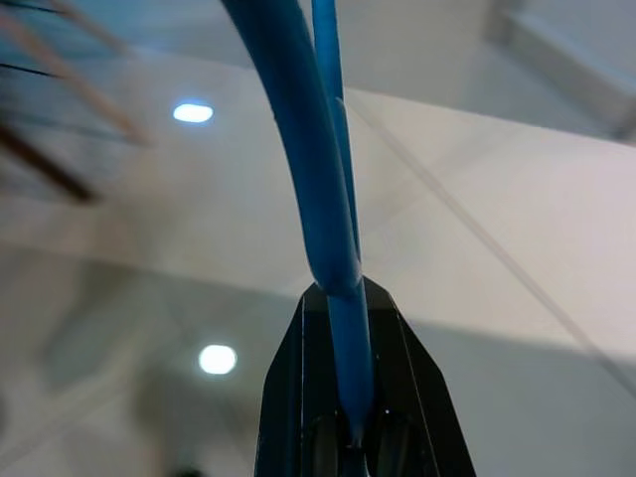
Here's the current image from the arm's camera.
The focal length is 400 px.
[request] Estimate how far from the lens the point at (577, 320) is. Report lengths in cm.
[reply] Depth: 70.8 centimeters.
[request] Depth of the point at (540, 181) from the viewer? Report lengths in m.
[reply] 0.828 meters.
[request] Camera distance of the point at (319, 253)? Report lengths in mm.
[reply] Depth: 61 millimeters.
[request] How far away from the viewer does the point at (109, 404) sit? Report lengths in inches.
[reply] About 32.0 inches.
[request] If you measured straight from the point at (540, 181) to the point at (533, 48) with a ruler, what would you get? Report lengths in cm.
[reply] Estimated: 30.8 centimeters.
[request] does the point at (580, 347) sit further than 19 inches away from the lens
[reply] Yep.
